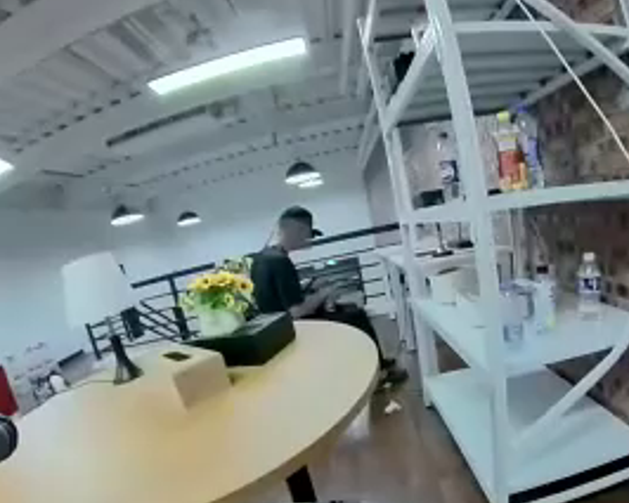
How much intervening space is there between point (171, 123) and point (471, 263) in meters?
3.420

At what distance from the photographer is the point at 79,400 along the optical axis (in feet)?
2.586

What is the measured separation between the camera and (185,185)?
4.814 meters

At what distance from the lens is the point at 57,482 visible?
1.368 ft

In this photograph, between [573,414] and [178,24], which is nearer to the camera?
[573,414]

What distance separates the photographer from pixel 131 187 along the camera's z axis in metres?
4.833

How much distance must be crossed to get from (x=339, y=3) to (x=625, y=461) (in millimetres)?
3242

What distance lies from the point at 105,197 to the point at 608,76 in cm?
552.7

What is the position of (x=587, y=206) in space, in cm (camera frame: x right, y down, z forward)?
(92.0, -19.5, 105.3)

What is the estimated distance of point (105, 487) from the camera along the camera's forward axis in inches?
15.42

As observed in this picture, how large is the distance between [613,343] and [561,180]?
0.712m

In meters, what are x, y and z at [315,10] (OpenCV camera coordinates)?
(-0.019, -1.880, 2.661)

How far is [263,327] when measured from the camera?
2.684 feet

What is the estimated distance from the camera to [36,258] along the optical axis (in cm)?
423.7

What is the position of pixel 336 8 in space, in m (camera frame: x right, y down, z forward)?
(0.141, -1.915, 2.667)

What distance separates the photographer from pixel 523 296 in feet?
2.725

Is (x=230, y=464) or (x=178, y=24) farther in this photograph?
(x=178, y=24)

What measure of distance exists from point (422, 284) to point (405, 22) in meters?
1.117

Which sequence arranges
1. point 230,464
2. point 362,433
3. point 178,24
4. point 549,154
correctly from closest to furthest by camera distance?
1. point 230,464
2. point 549,154
3. point 362,433
4. point 178,24

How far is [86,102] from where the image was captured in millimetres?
3192

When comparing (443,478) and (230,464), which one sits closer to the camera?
(230,464)

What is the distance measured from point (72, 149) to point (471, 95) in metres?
4.034

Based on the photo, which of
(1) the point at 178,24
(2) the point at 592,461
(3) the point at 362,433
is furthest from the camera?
(1) the point at 178,24
